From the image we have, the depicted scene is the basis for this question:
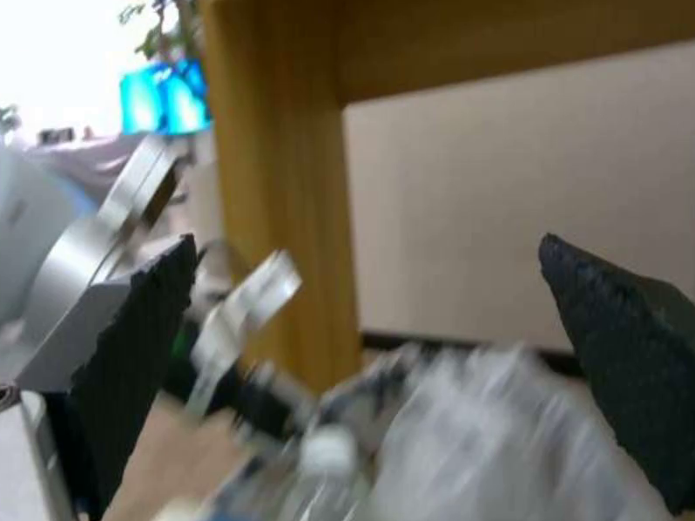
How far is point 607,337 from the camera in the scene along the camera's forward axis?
0.327ft

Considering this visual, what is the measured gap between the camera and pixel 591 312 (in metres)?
0.105

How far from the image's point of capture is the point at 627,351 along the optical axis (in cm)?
9.3

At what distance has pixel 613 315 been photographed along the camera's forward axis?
0.098 metres

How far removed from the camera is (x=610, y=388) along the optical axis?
0.099 meters

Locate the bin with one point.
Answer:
(458,453)

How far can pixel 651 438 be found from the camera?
0.285 feet

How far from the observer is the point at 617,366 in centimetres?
9.7
